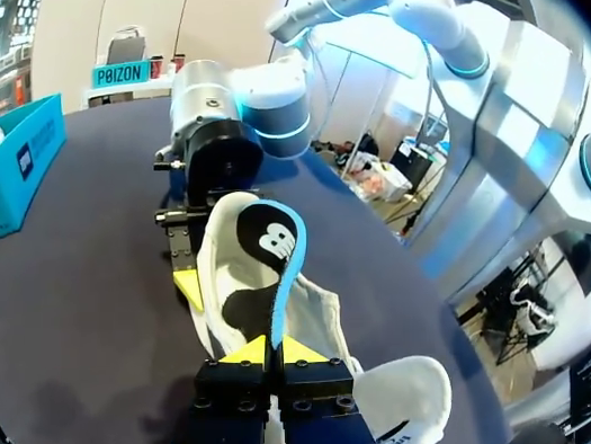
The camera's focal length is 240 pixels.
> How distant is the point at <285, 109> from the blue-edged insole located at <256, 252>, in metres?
0.234 meters
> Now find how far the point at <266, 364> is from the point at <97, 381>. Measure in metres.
0.190 meters
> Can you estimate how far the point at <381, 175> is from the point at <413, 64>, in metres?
1.107 meters
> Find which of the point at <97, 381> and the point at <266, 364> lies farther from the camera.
The point at <97, 381>
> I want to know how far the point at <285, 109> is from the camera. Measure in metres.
0.320 meters
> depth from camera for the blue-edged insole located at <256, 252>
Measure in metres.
0.182 meters
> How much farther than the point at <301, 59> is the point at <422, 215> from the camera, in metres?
0.289 meters
